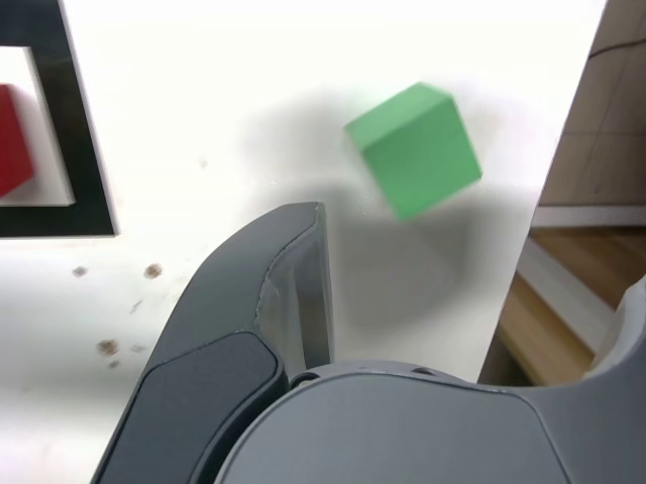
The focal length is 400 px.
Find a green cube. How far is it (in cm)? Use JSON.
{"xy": [414, 149], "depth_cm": 15.5}
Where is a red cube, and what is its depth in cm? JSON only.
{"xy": [14, 141], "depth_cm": 16.9}
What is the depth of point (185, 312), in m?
0.082
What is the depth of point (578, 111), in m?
0.915
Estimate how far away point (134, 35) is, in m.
0.161
